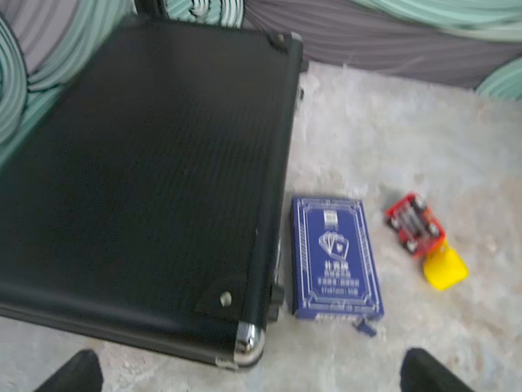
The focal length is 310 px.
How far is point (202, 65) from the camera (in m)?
0.311
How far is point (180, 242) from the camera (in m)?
0.197
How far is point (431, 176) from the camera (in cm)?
29.9
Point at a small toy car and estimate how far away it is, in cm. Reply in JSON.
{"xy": [411, 217], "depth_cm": 24.7}
